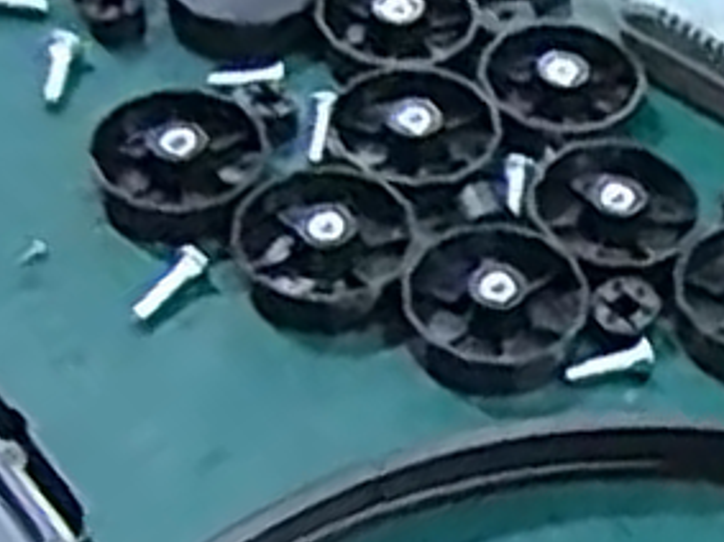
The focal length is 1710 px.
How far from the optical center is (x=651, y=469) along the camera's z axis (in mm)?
586

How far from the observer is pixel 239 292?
646 millimetres

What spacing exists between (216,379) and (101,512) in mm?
65

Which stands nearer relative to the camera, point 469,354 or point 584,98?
point 469,354

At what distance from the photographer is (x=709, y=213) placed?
2.150 ft

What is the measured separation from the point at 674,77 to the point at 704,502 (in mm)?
199

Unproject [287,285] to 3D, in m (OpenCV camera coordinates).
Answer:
(-0.027, 0.005, 0.642)

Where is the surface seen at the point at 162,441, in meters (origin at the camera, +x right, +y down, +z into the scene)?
(-0.069, 0.059, 0.605)

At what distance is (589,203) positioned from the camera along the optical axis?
66.6 cm

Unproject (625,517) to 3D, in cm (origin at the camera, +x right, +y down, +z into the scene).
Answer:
(9.0, 8.4, 57.6)

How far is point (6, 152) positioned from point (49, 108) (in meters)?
0.029

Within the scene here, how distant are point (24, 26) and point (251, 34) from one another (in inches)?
3.83

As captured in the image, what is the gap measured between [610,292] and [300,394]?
120 mm

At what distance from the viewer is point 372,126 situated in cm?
69.9

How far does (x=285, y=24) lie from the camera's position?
728mm

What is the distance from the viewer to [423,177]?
67.7 cm

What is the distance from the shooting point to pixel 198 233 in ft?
2.160

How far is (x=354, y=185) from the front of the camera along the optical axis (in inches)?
26.57

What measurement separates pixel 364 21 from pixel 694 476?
25.9 cm
